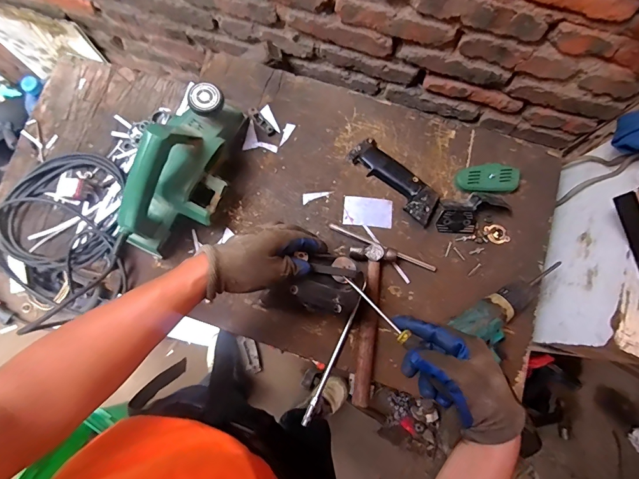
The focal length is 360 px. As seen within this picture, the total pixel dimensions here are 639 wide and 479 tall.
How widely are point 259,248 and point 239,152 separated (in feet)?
0.994

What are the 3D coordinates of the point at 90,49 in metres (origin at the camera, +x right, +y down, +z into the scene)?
(-0.657, -0.547, 1.041)

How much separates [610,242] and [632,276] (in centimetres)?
7.0

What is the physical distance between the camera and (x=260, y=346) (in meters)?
1.327

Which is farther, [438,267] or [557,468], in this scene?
[557,468]

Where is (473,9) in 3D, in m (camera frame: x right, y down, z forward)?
(0.268, -0.401, 0.631)

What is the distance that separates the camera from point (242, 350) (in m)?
1.330

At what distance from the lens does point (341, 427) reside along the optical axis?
4.238 feet

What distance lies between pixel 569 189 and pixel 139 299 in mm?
728

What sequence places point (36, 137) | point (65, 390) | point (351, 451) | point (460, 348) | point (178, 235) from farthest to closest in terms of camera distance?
point (351, 451) > point (36, 137) > point (178, 235) > point (460, 348) > point (65, 390)

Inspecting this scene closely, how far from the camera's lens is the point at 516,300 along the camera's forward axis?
0.539 m

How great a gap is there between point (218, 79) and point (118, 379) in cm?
53.1

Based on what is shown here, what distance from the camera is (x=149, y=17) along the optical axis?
0.884 m

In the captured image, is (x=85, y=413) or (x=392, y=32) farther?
(x=392, y=32)

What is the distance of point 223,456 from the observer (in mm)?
368

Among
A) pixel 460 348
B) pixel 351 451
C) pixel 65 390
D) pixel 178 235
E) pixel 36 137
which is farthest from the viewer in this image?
pixel 351 451

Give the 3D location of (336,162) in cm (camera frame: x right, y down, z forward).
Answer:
(2.9, -13.6, 63.6)

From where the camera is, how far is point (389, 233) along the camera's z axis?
0.608 m

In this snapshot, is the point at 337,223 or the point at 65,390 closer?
the point at 65,390

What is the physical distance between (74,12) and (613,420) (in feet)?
6.804

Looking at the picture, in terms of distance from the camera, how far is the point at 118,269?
0.593m

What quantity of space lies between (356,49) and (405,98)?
0.572 feet

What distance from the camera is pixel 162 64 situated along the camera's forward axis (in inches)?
41.40
